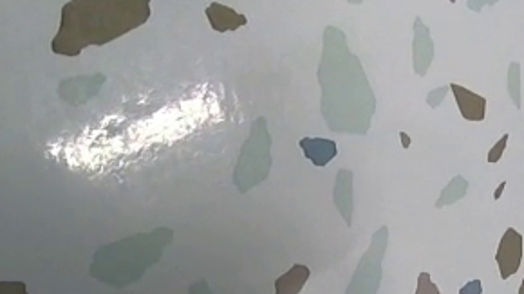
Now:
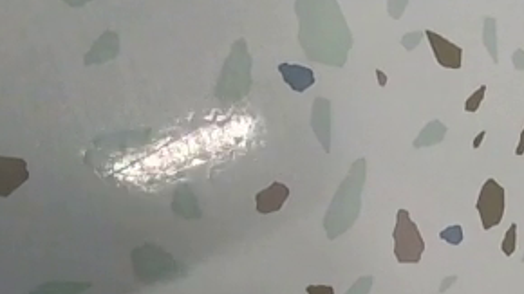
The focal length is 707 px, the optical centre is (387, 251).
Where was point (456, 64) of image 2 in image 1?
[479, 115]
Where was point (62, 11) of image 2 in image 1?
[62, 112]
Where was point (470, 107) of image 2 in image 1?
[492, 158]
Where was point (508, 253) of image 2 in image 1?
out of view
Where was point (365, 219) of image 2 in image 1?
[387, 288]
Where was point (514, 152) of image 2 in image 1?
out of view
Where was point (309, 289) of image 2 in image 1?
out of view
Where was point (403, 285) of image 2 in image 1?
out of view
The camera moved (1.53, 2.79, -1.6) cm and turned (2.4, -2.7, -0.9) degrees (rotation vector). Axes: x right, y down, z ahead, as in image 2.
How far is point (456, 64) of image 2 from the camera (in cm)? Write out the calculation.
In image 1: (479, 115)
Lens distortion: small
Without the rotation = (479, 115) rotated by (-2.4, 2.7, 0.9) degrees = (514, 146)
Disparity in y = 146 − 64 = 82 px
Pixels from centre = 146 − 251 = -105 px
Depth = (focal length × move down − pixels from centre × move ahead) ÷ disparity = (707 × 2.79 − (-105) × (-1.6)) ÷ 82 = (1972.53 − 168) ÷ 82 = 1804.53 ÷ 82 = 22.0 cm
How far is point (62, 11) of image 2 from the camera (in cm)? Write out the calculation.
In image 1: (62, 112)
Lens distortion: small
Without the rotation = (62, 112) rotated by (-2.4, 2.7, 0.9) degrees = (106, 140)
Disparity in y = 140 − 11 = 129 px
Pixels from centre = 140 − 251 = -111 px
Depth = (focal length × move down − pixels from centre × move ahead) ÷ disparity = (707 × 2.79 − (-111) × (-1.6)) ÷ 129 = (1972.53 − 177.6) ÷ 129 = 1794.93 ÷ 129 = 13.9 cm
